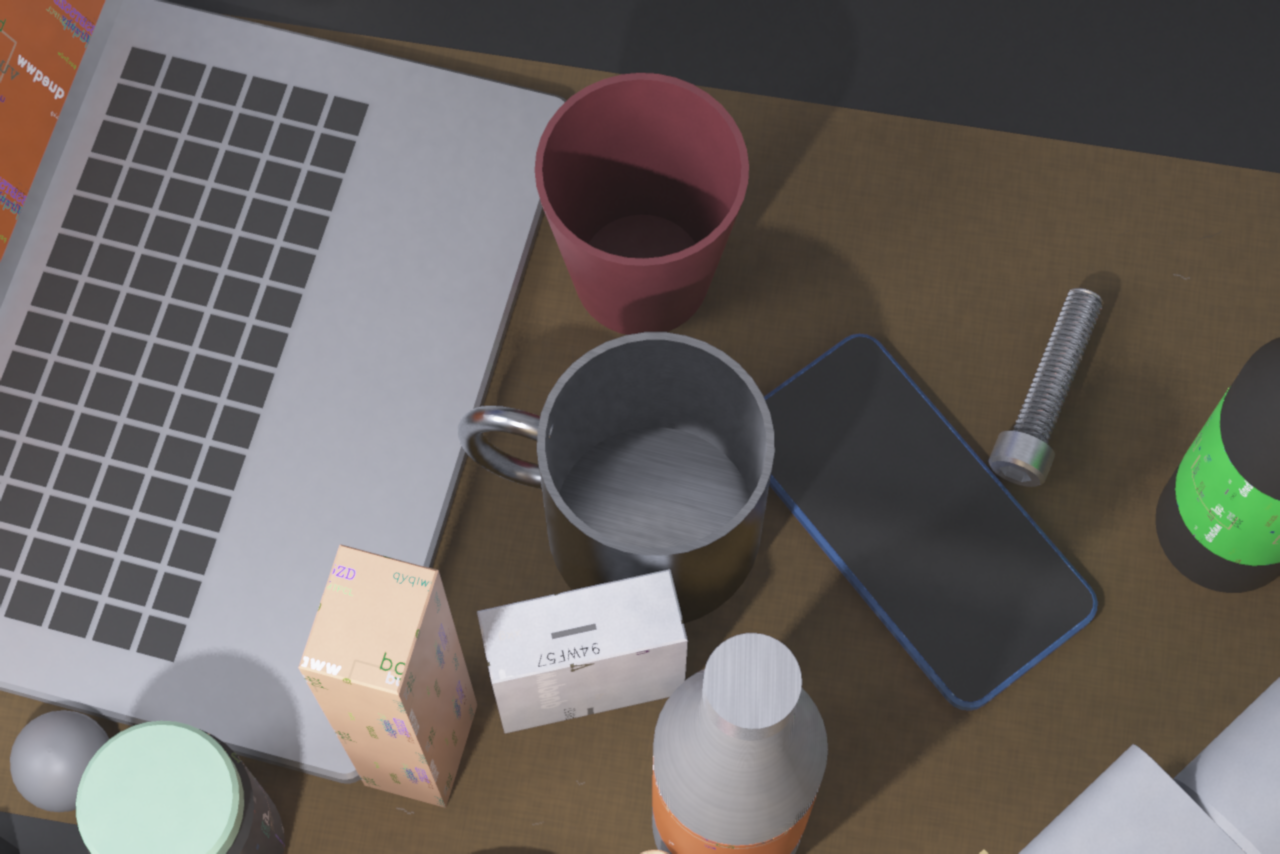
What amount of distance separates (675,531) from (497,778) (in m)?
0.126

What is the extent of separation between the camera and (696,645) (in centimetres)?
94.9

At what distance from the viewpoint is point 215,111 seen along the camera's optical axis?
1.020m

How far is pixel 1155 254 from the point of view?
3.312ft

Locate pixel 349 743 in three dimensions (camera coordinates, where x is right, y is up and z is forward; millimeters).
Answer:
(-107, -117, 851)

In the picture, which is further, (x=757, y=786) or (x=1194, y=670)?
(x=1194, y=670)

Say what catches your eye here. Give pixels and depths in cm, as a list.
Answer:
- mug (645, 466): 97.2 cm

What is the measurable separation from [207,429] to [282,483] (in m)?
0.040

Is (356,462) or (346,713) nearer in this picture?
(346,713)

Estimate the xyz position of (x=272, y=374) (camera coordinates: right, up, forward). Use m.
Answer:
(-0.156, 0.022, 0.977)

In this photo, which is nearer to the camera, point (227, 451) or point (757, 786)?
point (757, 786)

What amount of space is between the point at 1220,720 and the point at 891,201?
0.869 ft

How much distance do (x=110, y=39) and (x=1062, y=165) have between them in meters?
0.429

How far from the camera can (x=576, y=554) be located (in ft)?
2.941

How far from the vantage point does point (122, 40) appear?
1.034 metres

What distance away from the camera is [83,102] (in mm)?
1023

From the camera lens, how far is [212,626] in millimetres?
939

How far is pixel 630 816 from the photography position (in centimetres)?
92.4
